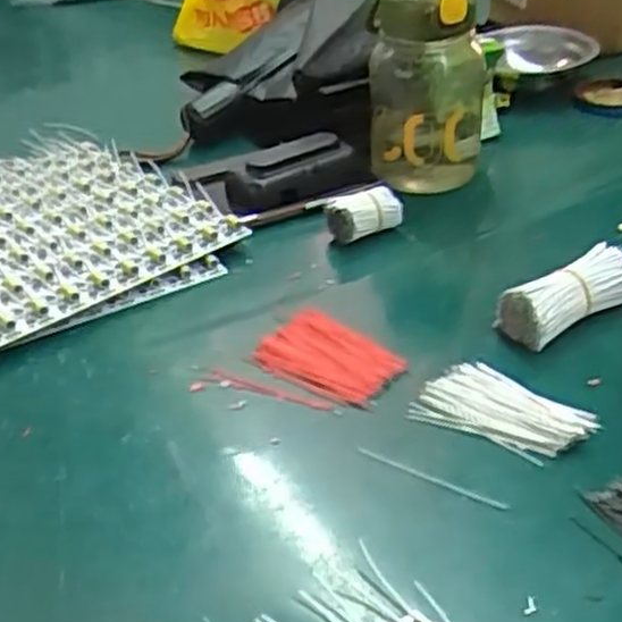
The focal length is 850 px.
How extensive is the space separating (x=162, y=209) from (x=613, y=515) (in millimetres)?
395

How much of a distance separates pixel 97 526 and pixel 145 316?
0.19 m

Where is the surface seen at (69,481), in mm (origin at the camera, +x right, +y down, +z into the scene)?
(-122, 87, 432)

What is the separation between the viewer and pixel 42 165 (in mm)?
731

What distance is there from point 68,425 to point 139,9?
0.79 m

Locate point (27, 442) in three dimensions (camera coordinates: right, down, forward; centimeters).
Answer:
(-15.2, 7.1, 45.8)

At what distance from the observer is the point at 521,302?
1.624 ft

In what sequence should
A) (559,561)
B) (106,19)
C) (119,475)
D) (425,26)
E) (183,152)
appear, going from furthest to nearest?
(106,19) → (183,152) → (425,26) → (119,475) → (559,561)

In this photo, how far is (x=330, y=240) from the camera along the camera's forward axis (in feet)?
2.03

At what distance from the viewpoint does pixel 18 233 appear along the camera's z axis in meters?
0.62

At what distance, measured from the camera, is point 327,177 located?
0.66m

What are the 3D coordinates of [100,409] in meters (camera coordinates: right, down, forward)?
(-0.118, 0.055, 0.476)

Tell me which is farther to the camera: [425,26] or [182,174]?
[182,174]

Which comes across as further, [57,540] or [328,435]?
[328,435]

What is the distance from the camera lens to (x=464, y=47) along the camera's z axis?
0.61 m

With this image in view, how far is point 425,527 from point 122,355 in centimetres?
22.7

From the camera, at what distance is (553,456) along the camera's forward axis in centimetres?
42.6

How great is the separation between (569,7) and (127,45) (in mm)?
597

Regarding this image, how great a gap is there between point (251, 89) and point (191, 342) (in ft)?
1.04

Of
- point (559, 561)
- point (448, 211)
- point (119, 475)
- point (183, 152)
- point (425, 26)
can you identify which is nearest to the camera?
point (559, 561)

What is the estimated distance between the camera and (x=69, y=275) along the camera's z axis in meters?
0.57

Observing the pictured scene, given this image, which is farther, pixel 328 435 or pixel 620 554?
pixel 328 435

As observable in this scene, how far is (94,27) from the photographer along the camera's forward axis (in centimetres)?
116.4
